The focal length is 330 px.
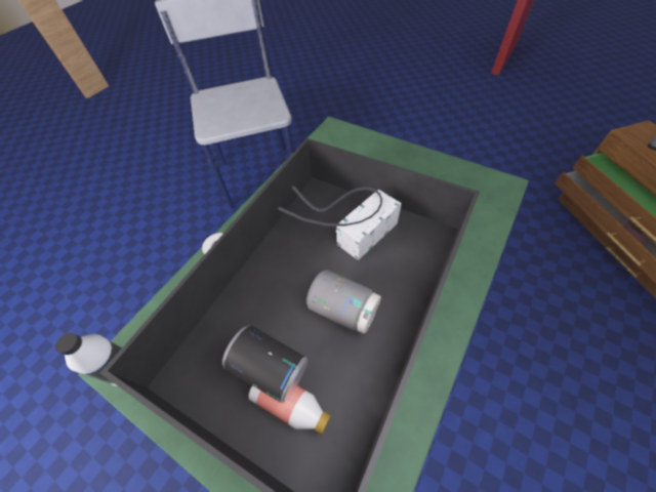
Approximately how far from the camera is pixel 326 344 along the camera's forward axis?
60.6cm

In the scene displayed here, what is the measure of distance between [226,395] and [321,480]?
205 millimetres

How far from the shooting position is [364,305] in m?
0.564

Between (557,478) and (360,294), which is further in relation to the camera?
(557,478)

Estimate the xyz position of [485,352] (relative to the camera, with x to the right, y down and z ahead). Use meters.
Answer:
(0.630, 0.425, 1.308)

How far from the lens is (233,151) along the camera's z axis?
2095 mm

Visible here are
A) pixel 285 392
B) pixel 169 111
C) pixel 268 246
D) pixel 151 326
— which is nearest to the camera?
pixel 285 392

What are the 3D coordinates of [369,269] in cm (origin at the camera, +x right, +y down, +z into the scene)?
(8.8, 4.9, 69.3)

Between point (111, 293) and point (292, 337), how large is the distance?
1.333 m

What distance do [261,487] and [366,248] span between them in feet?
1.482

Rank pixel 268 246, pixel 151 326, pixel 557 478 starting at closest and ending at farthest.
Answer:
pixel 151 326 < pixel 268 246 < pixel 557 478

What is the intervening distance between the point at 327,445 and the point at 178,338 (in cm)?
32.4

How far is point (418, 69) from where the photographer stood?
2.555 meters

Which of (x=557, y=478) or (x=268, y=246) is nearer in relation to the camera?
(x=268, y=246)

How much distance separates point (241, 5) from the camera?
4.670 feet

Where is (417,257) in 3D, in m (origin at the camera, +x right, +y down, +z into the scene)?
(0.193, 0.025, 0.704)

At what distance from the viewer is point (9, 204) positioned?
191.6 cm

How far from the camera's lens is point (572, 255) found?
1.540 meters

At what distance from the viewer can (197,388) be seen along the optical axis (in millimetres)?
572

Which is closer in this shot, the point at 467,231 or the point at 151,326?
the point at 151,326

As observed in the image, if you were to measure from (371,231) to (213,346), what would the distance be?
37.9 cm

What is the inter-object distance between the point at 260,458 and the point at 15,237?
206.2 centimetres

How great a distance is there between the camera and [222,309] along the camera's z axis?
65.7cm
